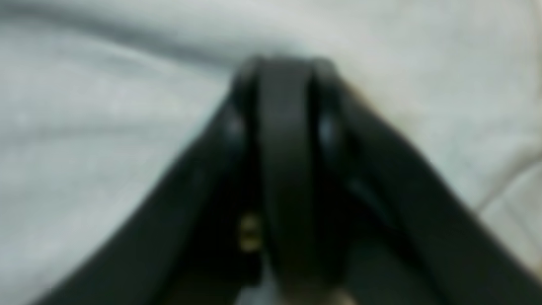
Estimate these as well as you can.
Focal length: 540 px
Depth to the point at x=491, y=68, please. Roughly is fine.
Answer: ~12 centimetres
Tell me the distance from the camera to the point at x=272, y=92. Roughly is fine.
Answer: ~9 centimetres
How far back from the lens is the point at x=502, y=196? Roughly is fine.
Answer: ~12 centimetres
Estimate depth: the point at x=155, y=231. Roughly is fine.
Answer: ~7 centimetres
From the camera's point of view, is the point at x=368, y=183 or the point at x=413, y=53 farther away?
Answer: The point at x=413, y=53
